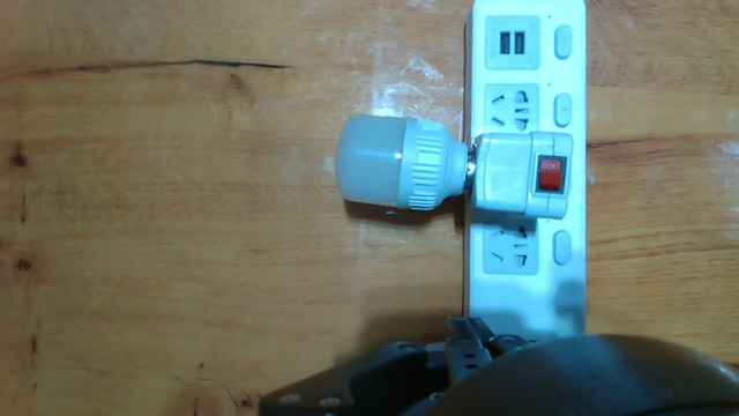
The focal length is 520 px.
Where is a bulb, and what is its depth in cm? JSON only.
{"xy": [401, 157], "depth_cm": 26.4}
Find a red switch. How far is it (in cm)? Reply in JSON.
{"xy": [550, 169], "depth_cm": 25.5}
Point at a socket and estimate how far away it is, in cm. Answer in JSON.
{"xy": [512, 98], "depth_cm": 32.2}
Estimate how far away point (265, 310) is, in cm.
35.5
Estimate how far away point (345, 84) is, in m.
0.357
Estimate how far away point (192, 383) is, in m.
0.355
